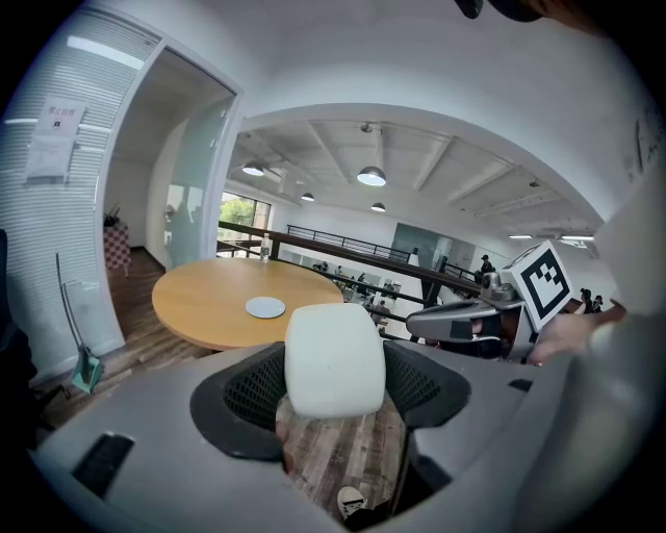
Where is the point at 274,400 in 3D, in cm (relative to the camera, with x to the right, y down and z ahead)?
(-3.3, 7.5, 6.9)

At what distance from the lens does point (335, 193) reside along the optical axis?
6532mm

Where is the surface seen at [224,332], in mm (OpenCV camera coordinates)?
(-324, 201, 394)

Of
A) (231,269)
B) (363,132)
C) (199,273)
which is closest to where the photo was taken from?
(199,273)

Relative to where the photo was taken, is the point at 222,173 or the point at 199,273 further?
the point at 222,173

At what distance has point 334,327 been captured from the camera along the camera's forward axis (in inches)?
3.15

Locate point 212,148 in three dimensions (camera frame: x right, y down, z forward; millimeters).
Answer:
(-1150, -1129, 1075)

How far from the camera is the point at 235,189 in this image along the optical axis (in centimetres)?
428.5

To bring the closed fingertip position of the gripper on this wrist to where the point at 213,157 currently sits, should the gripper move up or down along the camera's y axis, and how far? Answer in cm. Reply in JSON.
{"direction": "up", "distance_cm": 106.6}

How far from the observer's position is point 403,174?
4.78 meters

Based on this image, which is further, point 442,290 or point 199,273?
point 442,290

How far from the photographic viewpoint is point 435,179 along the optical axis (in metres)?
4.36

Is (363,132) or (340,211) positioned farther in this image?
(340,211)

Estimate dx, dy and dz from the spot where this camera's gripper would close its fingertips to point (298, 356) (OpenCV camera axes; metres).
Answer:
(-0.026, -0.006, -0.036)

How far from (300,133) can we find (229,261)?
4.04 metres

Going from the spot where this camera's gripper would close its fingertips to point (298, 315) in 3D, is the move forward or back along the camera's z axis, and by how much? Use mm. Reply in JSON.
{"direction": "back", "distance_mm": 19}

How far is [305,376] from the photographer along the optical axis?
0.07m

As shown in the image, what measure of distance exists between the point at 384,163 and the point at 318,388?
5.75m

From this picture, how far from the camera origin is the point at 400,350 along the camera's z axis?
73mm

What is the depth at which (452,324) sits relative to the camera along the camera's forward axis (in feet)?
0.45

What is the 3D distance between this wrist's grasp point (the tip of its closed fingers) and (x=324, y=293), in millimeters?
762

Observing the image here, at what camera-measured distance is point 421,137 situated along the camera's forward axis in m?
2.73

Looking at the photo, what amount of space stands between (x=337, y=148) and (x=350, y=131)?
3.063 ft

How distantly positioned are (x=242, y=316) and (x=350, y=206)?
6.70 metres

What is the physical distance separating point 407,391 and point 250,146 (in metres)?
5.60

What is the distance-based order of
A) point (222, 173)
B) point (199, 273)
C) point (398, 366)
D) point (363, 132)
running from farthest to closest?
1. point (363, 132)
2. point (222, 173)
3. point (199, 273)
4. point (398, 366)

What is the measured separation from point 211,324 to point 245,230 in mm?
1234
